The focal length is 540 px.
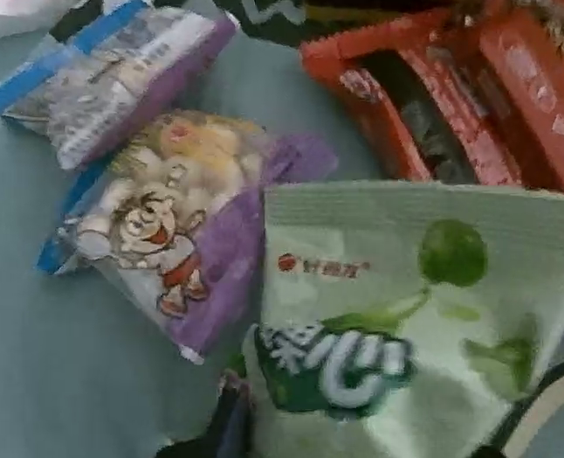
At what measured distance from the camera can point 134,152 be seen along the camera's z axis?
0.157 meters

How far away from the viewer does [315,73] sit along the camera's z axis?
0.539ft

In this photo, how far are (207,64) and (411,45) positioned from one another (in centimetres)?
6.4

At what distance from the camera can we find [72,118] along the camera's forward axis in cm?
15.0

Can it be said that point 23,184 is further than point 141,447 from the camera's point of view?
Yes

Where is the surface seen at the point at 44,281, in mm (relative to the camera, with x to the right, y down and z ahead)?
(-75, 15, 157)

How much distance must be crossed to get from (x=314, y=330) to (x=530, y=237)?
4.6 cm

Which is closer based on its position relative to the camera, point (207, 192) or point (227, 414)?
point (227, 414)

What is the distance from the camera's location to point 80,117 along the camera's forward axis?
0.489ft

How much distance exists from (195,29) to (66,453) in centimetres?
13.2

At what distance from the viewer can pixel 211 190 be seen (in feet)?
0.482

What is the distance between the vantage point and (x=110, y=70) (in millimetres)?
159

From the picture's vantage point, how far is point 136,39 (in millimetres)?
163

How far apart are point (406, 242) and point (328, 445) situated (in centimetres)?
4.0

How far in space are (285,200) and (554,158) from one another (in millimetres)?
78

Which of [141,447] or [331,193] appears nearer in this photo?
[331,193]

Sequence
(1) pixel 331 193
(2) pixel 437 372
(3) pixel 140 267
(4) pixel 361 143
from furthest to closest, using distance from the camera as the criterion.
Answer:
(4) pixel 361 143 → (3) pixel 140 267 → (1) pixel 331 193 → (2) pixel 437 372

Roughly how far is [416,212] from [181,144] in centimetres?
8.3

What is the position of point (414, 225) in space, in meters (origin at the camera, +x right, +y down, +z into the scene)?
(0.024, -0.001, 0.096)

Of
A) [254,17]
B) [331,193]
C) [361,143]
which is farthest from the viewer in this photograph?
[254,17]

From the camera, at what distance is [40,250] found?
0.160m

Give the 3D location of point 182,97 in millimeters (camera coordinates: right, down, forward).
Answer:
(-34, -45, 177)

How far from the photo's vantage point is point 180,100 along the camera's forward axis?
176 millimetres
